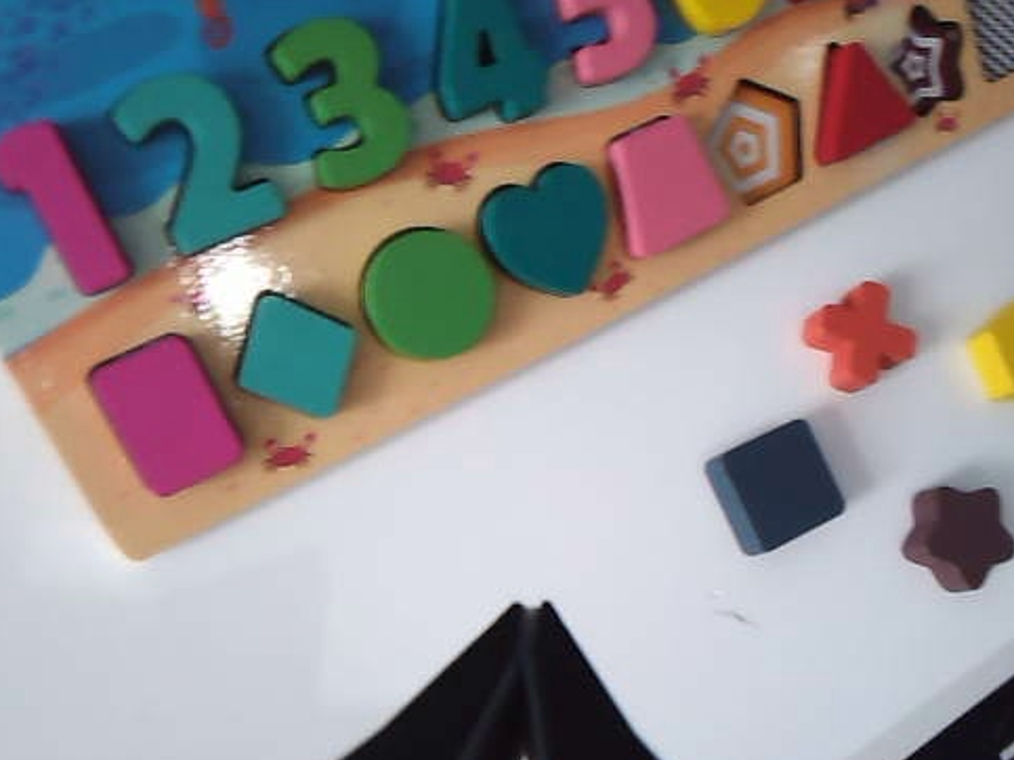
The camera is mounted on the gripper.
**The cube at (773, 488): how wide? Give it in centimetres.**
about 3.5 centimetres

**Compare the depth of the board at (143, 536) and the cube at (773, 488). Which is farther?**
the cube

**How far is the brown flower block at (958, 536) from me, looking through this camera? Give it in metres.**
about 0.295 metres

